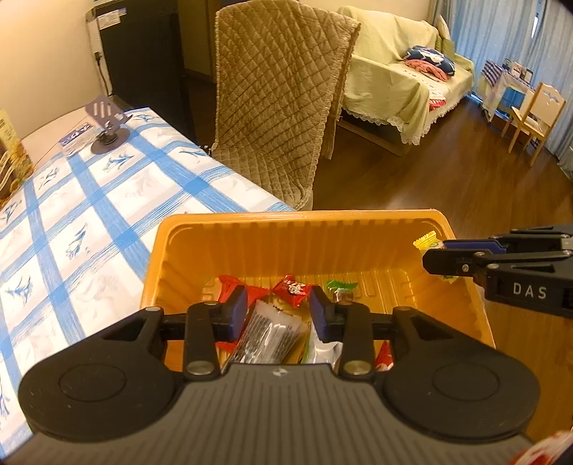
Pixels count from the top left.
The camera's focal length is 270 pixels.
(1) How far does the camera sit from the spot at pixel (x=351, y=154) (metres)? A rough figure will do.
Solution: Roughly 1.66 m
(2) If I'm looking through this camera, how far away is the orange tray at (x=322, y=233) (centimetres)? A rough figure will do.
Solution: Roughly 23 cm
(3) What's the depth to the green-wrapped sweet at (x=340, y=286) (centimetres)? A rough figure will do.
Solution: Roughly 24 cm
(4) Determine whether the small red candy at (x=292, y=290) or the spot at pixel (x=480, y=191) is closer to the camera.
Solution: The small red candy at (x=292, y=290)
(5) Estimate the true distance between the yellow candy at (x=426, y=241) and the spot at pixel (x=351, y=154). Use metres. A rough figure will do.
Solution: Roughly 1.60 m
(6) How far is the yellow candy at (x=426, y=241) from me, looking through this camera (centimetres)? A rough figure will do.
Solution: Roughly 18 cm
